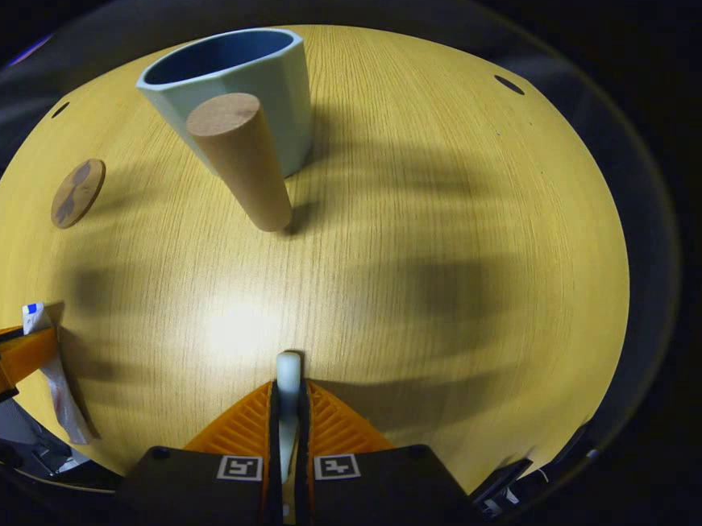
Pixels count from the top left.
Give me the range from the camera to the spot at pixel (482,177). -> 17.3 centimetres
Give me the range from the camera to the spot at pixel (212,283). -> 13.7 centimetres
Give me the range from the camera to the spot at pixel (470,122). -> 18.9 centimetres
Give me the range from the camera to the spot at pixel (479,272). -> 15.5 centimetres
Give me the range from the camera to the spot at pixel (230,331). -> 13.2 centimetres
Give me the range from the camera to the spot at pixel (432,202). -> 16.2 centimetres
